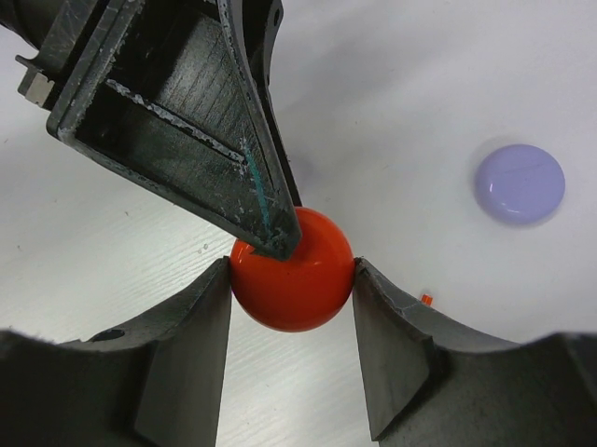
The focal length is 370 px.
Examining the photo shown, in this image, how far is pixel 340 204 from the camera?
0.803 ft

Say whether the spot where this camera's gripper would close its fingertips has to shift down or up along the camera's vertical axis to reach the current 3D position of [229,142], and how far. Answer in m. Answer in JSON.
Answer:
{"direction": "up", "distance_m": 0.044}

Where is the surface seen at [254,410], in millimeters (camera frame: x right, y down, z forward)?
(-28, 117, 228)

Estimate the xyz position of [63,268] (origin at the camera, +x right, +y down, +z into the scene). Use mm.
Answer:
(-173, 33, 267)

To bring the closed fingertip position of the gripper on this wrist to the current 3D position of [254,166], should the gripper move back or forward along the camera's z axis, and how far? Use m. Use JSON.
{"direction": "back", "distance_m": 0.031}

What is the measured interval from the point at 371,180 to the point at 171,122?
155 millimetres

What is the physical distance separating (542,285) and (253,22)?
216mm

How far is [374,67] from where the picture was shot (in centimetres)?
26.0

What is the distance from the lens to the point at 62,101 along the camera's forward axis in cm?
10.8

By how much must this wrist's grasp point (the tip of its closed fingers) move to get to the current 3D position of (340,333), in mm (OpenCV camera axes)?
(28, 52, 80)

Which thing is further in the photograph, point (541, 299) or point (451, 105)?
point (451, 105)

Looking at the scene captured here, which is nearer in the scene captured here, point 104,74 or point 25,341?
point 25,341

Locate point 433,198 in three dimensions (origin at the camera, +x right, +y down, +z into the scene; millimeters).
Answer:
(88, -17, 236)

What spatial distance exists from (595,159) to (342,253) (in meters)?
0.20

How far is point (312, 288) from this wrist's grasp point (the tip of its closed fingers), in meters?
0.02

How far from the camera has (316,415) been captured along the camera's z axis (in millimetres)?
222

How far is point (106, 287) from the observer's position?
259mm

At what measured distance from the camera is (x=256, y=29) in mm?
155

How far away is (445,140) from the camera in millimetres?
242

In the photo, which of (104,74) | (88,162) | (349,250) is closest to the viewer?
(104,74)

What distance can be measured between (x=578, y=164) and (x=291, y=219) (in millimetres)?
211

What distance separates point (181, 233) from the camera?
25.8 centimetres

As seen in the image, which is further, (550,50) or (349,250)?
(550,50)

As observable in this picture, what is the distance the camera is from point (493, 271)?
0.731ft

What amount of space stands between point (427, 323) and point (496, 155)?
176 millimetres

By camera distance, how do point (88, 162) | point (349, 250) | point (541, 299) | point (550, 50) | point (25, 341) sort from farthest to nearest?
1. point (88, 162)
2. point (550, 50)
3. point (541, 299)
4. point (349, 250)
5. point (25, 341)

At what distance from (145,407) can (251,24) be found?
0.488 ft
